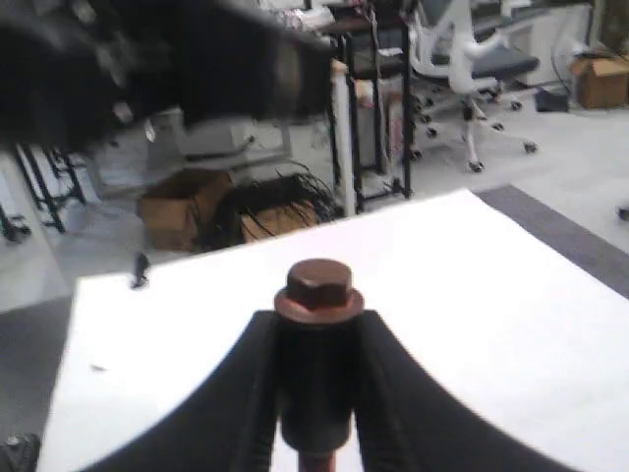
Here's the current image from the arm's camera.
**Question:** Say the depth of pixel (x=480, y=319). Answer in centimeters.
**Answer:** Close to 52 cm.

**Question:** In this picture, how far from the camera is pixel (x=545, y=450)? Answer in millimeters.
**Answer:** It's roughly 380 mm from the lens.

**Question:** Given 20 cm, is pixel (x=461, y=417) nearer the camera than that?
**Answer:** yes

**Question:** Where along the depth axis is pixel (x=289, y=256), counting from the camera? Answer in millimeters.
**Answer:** The depth is 674 mm.

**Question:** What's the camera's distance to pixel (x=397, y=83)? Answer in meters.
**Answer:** Estimated at 2.24 m.

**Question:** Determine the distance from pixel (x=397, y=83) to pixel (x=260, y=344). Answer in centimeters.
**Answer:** approx 227 cm

